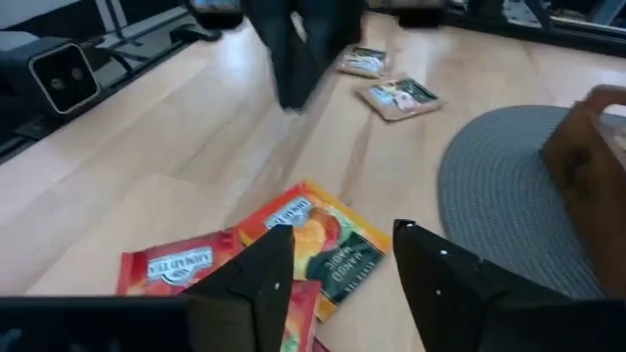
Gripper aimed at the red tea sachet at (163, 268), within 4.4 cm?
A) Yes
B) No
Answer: B) No
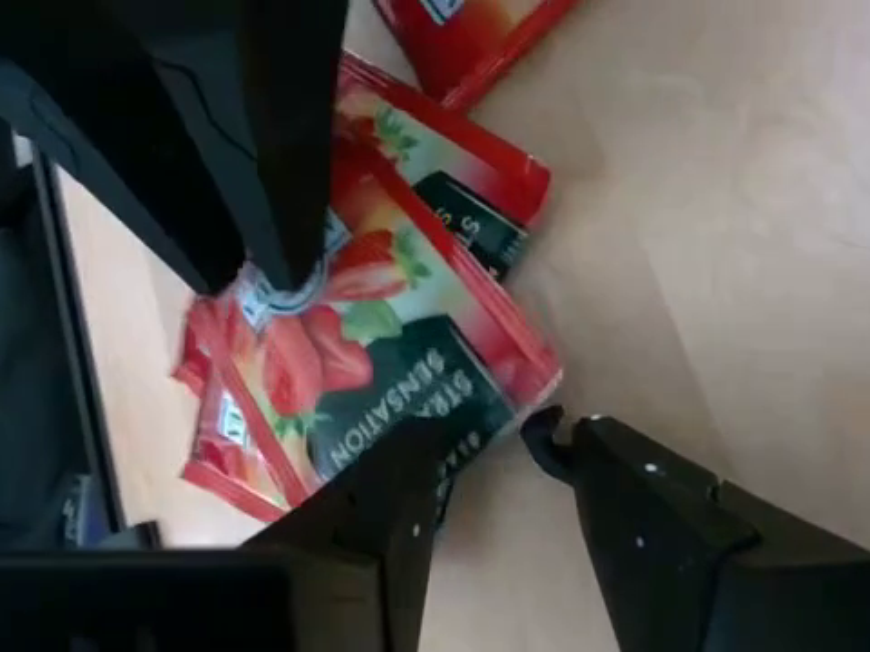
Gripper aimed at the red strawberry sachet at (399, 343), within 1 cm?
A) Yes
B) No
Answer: B) No
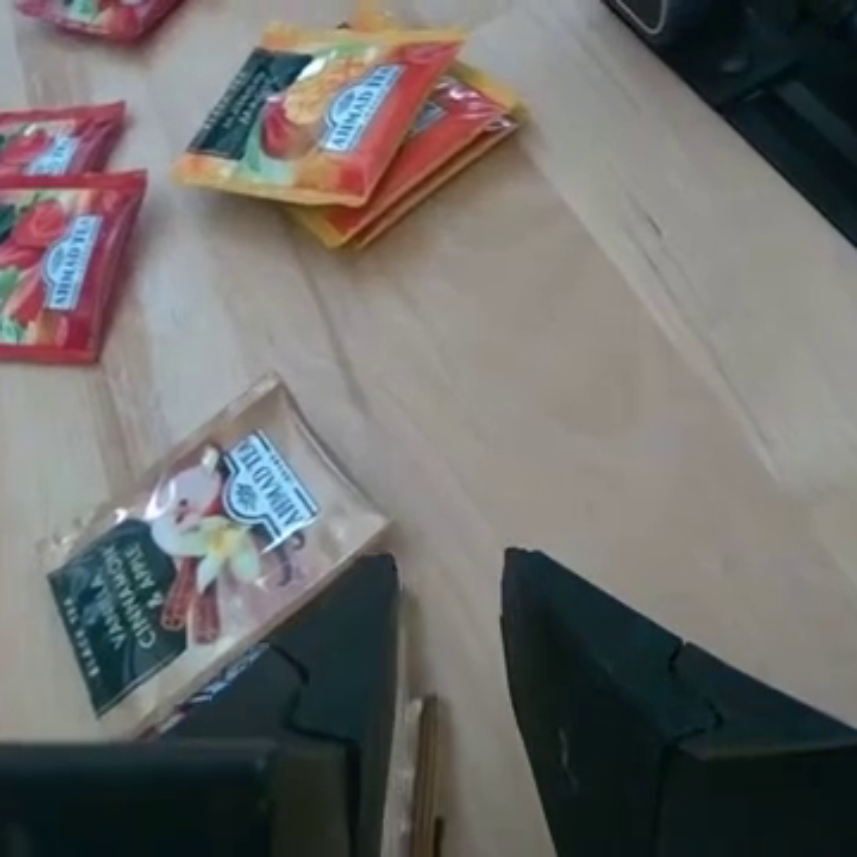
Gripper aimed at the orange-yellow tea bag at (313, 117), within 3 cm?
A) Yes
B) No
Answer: B) No
